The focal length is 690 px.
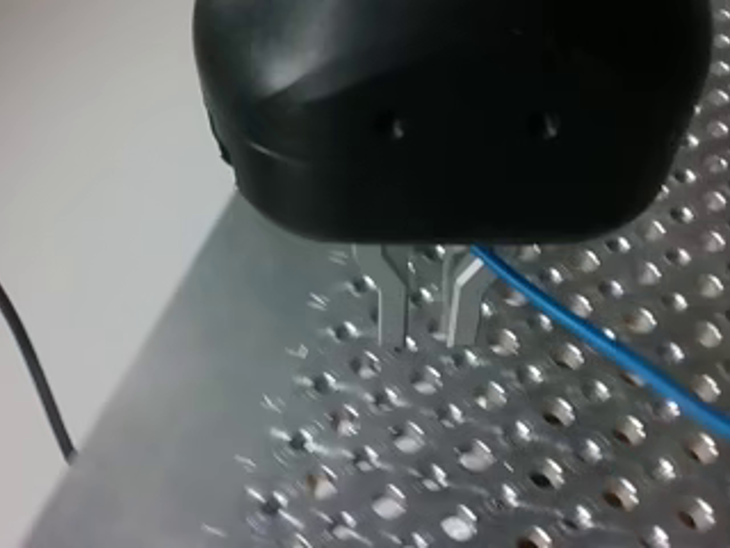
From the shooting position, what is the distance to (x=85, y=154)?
0.932 feet

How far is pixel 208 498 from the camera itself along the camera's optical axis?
19.3 cm

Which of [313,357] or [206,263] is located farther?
[206,263]

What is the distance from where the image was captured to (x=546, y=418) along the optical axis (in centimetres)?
20.8

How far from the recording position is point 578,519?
7.24 inches

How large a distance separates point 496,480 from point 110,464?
11.0cm

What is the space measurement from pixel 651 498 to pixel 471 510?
4.9cm

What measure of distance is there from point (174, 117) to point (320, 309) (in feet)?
0.39

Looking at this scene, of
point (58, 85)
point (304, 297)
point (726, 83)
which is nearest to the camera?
point (304, 297)

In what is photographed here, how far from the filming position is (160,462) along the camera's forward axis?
0.20m

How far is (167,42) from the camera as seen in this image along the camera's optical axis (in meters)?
0.33

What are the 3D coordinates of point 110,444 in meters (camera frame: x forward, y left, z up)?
(0.205, 0.075, -0.050)

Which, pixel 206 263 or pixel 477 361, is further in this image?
pixel 206 263

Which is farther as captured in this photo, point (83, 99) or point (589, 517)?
point (83, 99)

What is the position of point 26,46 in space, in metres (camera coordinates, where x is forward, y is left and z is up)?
(0.331, 0.158, 0.106)

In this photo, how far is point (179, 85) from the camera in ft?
1.01

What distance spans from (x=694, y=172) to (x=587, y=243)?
0.06 meters

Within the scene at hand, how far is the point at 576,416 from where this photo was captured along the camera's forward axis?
202 millimetres

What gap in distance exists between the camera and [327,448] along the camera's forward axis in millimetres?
200

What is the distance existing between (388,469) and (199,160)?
0.488ft

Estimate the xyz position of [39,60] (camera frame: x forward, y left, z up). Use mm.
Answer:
(324, 148, 97)

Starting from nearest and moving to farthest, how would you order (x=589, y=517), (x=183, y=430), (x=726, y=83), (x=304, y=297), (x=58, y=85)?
(x=589, y=517)
(x=183, y=430)
(x=304, y=297)
(x=726, y=83)
(x=58, y=85)
